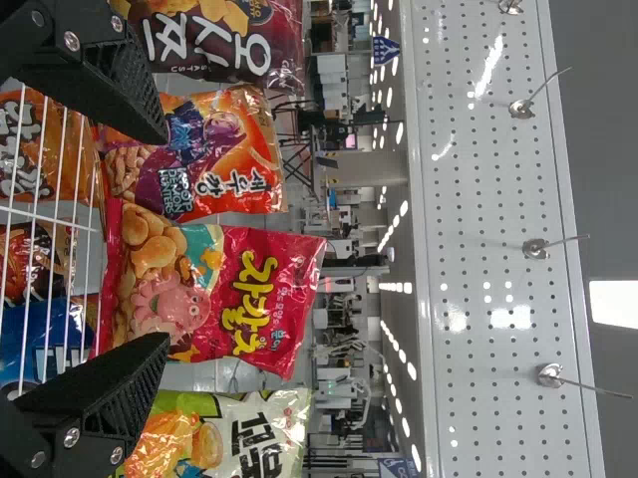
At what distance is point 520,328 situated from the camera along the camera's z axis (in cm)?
44.6

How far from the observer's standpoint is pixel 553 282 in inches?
17.80

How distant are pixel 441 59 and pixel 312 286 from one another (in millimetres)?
330

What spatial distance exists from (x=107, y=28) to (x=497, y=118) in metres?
0.467

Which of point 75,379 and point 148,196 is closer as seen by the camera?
point 75,379

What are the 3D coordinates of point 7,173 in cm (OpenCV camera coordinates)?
(-38.4, -7.7, 47.2)

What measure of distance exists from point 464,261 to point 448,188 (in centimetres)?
9.0

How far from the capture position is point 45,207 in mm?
505

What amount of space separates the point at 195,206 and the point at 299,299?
15.8 cm

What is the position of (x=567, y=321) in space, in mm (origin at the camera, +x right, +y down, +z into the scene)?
(280, 97, 446)

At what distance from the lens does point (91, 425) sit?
0.322 feet

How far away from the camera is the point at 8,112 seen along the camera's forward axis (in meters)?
0.472

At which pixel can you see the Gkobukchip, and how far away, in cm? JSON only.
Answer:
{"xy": [234, 433], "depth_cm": 42.4}

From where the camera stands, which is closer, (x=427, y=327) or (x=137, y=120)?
(x=137, y=120)

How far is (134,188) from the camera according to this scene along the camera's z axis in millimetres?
414

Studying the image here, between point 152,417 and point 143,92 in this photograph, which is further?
point 152,417

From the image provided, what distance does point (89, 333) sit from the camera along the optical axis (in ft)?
1.436

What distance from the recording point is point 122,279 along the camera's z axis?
408 millimetres
